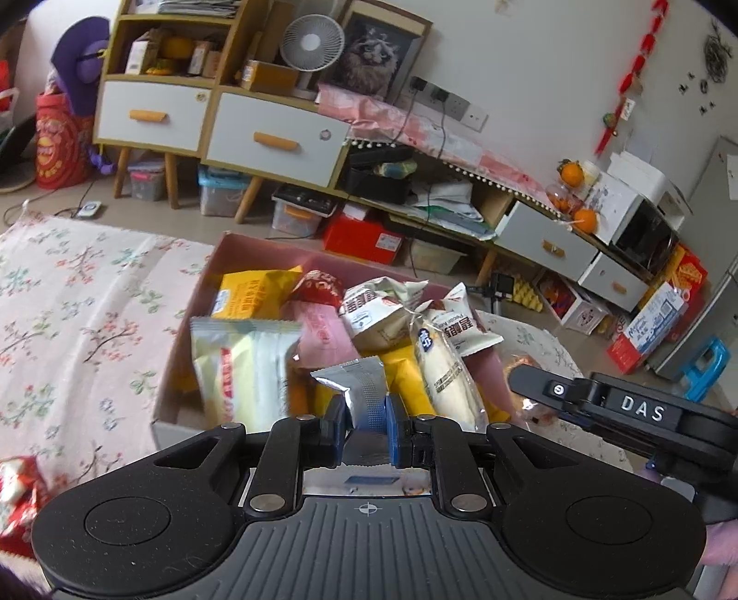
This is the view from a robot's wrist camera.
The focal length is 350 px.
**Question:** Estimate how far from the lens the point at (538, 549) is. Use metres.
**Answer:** around 0.043 metres

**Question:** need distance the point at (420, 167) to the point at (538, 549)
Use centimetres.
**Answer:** around 109.9 centimetres

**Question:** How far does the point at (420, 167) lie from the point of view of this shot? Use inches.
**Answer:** around 39.5 inches

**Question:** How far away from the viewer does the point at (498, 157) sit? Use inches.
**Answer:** around 39.6 inches

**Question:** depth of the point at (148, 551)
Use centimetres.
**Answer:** around 3.9 centimetres

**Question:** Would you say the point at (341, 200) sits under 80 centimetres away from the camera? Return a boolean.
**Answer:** false

